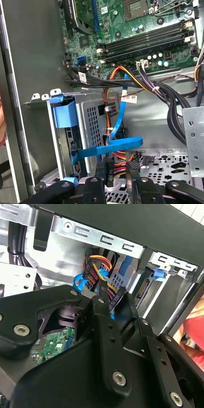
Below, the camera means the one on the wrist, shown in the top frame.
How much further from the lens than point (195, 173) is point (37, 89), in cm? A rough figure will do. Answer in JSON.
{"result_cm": 12}
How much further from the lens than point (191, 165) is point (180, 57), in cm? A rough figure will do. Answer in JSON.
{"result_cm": 12}
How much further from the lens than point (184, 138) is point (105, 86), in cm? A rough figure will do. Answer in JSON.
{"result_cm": 9}
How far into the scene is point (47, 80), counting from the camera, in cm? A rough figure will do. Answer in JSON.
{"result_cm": 30}
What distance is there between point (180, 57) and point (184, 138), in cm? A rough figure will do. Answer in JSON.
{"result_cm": 15}
